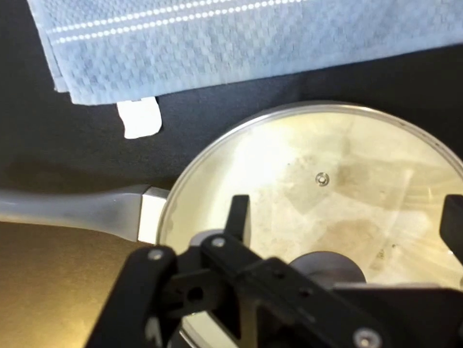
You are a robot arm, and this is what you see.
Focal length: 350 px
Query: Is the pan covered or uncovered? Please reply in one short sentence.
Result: The pan is covered with a lid.
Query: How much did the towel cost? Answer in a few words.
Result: Can't tell from the photo.
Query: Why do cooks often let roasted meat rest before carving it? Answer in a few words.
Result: To help it keep its juices.
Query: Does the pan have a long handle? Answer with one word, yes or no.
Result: Yes
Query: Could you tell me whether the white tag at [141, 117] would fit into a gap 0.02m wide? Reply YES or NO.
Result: NO
